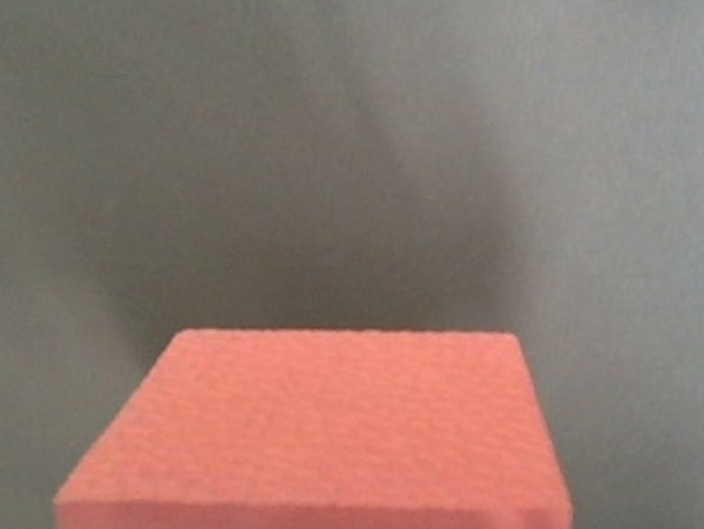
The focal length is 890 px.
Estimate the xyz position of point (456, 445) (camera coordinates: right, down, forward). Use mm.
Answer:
(13, 22, 110)

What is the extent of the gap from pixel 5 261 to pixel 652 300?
16.0 centimetres

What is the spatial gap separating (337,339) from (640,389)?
0.302 feet

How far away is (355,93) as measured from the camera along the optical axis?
20.3cm

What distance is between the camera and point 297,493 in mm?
99

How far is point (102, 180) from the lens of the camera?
0.220 m

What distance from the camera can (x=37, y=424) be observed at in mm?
241

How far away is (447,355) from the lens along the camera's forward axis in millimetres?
140

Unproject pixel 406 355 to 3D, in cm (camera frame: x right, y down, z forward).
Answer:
(0.9, 1.4, 14.0)

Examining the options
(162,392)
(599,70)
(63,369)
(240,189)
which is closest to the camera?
(162,392)

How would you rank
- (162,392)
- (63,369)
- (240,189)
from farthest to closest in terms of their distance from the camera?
(63,369), (240,189), (162,392)

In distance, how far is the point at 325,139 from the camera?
20.7 cm

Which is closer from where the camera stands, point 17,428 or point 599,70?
point 599,70

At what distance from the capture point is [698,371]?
202 mm

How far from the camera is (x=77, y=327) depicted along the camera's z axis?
0.759 ft

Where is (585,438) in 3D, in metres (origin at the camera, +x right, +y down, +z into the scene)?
(0.056, 0.042, 0.211)

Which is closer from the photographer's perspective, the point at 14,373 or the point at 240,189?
the point at 240,189

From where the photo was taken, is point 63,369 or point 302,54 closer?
point 302,54

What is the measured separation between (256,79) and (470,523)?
0.136 m

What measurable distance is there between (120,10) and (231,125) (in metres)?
0.036

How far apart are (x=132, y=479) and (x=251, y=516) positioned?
0.051ft

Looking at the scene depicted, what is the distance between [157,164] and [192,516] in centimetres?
13.2

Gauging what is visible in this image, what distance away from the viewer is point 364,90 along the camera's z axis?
20.2cm
